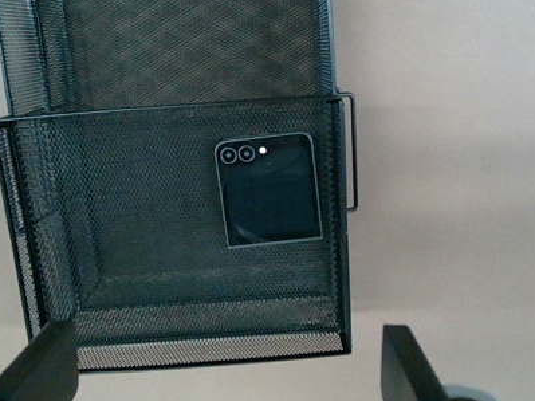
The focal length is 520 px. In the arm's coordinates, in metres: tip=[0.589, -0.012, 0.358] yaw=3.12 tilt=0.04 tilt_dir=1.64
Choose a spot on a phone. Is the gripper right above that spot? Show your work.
Phone: pixel (267, 172)
Where the gripper would land: (249, 183)
Error right in the picture ≈ 0.013 m
Error up in the picture ≈ 0.008 m
Picture right, in the arm's axes = (cos(yaw), sin(yaw)) = (cos(3.12), sin(3.12)) = (-1.000, 0.022)
Picture up, in the arm's axes = (-sin(yaw), cos(yaw)) = (-0.022, -1.000)
Move = error right × picture right + error up × picture up = 0.013 × (-1.000, 0.022) + 0.008 × (-0.022, -1.000) = (-0.013, -0.008) m
Goal = tip + move = (0.589, -0.012) + (-0.013, -0.008) = (0.576, -0.020) m
Distance to move = √((-0.013)² + (-0.008)²) = 0.015 m
Lined up (within 0.02 m)? 0.015 < 0.02, so yes
